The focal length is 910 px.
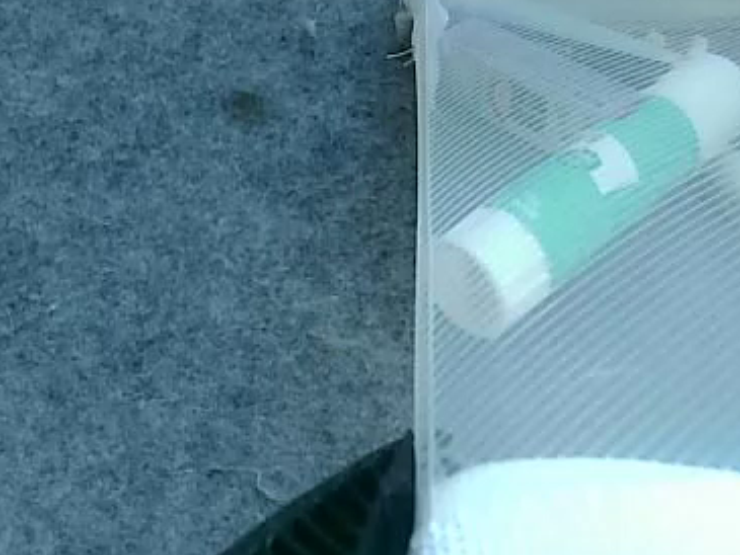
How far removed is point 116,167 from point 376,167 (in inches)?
2.97

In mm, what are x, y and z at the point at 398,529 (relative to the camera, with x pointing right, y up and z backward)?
(4, -33, -118)

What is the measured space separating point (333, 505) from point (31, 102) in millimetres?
206

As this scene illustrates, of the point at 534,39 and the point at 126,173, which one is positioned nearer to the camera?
the point at 534,39

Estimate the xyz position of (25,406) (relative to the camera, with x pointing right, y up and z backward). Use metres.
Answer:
(-0.097, -0.037, -0.266)

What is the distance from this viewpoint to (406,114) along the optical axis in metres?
0.262

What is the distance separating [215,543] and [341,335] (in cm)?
6.7

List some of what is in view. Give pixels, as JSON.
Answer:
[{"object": "green-and-white glue stick", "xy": [590, 193]}]

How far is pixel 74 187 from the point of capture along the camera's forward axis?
0.900 ft

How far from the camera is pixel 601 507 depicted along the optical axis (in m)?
0.096

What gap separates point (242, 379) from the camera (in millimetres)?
258

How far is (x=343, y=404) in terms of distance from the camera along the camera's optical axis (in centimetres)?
25.3

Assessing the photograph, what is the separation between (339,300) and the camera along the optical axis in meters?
0.257

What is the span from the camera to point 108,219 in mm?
271

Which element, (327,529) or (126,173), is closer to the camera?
(327,529)

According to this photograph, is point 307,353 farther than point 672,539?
Yes

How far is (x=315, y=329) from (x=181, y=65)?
0.087 m

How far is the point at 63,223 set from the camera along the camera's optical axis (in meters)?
0.273
